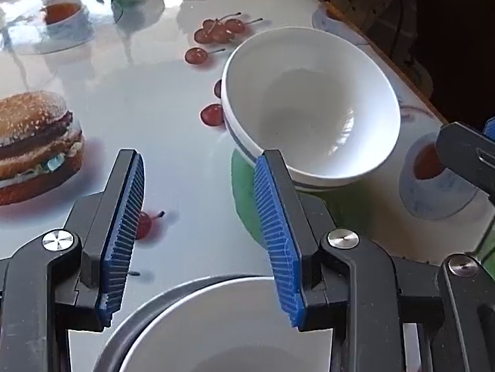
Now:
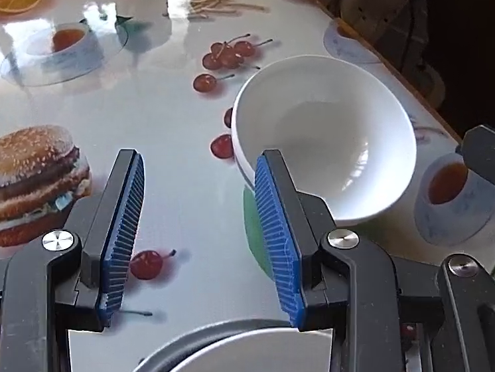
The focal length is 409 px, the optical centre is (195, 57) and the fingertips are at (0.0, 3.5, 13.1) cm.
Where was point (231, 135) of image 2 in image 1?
[222, 105]
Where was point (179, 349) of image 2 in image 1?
[165, 304]
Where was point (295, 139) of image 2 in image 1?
[284, 109]
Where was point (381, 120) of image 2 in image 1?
[367, 93]
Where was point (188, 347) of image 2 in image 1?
[173, 301]
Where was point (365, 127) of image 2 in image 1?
[351, 97]
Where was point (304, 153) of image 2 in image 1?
[292, 123]
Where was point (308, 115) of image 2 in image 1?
[295, 83]
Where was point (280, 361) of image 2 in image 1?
[268, 317]
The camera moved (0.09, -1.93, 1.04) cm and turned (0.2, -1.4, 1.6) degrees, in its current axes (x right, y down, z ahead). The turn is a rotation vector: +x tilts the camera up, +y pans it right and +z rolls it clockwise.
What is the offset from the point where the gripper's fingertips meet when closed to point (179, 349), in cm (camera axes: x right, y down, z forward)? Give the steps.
Match in image 1: (165, 304)
Lens distortion: too large to triangulate
Depth by eye ~ 14.9 cm
Right of the camera ~ -0.7 cm
Down from the camera ~ 13.1 cm
From the fingertips = (right, down, depth) - fingertips = (-0.7, 13.1, 14.9) - (0.0, 3.5, 13.1) = (-0.7, 9.6, 1.8) cm
Would closing now pinch that exact spot? no
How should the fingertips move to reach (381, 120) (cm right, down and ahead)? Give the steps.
Match in image 1: (367, 93)
Lens distortion: too large to triangulate
Depth by eye ~ 23.6 cm
Right of the camera ~ 11.7 cm
Down from the camera ~ 3.9 cm
From the fingertips = (right, down, depth) - fingertips = (11.7, 3.9, 23.6) - (0.0, 3.5, 13.1) = (11.7, 0.4, 10.5) cm
Would closing now pinch that exact spot? no
